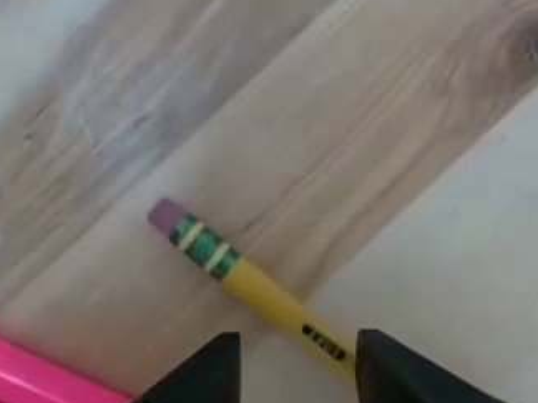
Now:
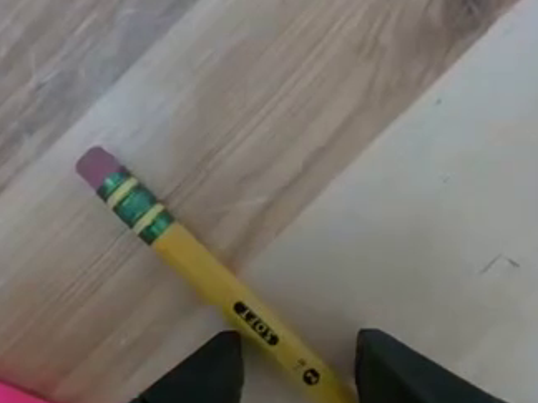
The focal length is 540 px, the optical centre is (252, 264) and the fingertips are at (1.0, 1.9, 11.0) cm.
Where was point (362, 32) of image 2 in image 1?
[436, 74]
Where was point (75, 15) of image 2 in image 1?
[178, 56]
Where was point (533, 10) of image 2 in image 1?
out of view
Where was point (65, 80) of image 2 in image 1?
[164, 114]
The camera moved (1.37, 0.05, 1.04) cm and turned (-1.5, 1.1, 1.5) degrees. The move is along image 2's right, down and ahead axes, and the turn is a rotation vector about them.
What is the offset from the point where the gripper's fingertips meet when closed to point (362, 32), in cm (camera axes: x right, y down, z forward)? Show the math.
In image 1: (436, 74)
Lens distortion: small
Corrected for the turn = (436, 74) rotated by (1.5, -1.1, -1.5) degrees = (421, 55)
Shift in x = 421 - 362 = 59 px
Pixels from centre = 421 - 252 = 169 px
Depth = (focal length × move right - pixels from centre × move ahead) / shift = (540 × 1.37 - 169 × 1.04) / 59 = (739.8 - 175.76) / 59 = 564.04 / 59 = 9.6 cm
Right of the camera = (x - centre x) × depth / focal length = (362 - 252) × 9.6 / 540 = 2.0 cm
Down from the camera = (y - centre y) × depth / focal length = (32 - 264) × 9.6 / 540 = -4.1 cm
Offset = (right, down, depth) - fingertips = (2.0, -4.1, 9.6) - (1.0, 1.9, 11.0) = (1.0, -6.0, -1.4) cm
Is that point where the fingertips would close? no
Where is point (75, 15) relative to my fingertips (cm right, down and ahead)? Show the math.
In image 1: (178, 56)
Lens distortion: small
Corrected for the turn = (178, 56) rotated by (1.5, -1.1, -1.5) degrees = (161, 41)
Shift in x = 161 - 75 = 86 px
Pixels from centre = 161 - 252 = -91 px
Depth = (focal length × move right - pixels from centre × move ahead) / shift = (540 × 1.37 - (-91) × 1.04) / 86 = (739.8 - (-94.64)) / 86 = 834.44 / 86 = 9.7 cm
Right of the camera = (x - centre x) × depth / focal length = (75 - 252) × 9.7 / 540 = -3.2 cm
Down from the camera = (y - centre y) × depth / focal length = (15 - 264) × 9.7 / 540 = -4.5 cm
Offset = (right, down, depth) - fingertips = (-3.2, -4.5, 9.7) - (1.0, 1.9, 11.0) = (-4.2, -6.4, -1.3) cm
Is that point where the fingertips would close? no
